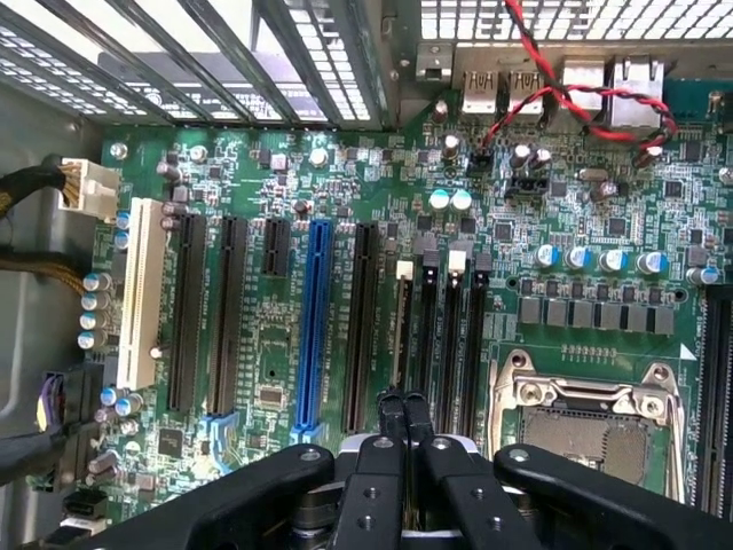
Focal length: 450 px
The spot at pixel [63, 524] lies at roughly 0.208 metres from the camera.
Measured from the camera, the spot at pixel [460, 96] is 0.189 metres away.
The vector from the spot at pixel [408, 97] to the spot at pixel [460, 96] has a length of 0.023 metres.
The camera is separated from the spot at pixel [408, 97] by 0.197 metres.
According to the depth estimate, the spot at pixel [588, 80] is 0.161 metres from the camera.
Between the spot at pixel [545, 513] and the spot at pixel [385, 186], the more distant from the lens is the spot at pixel [385, 186].
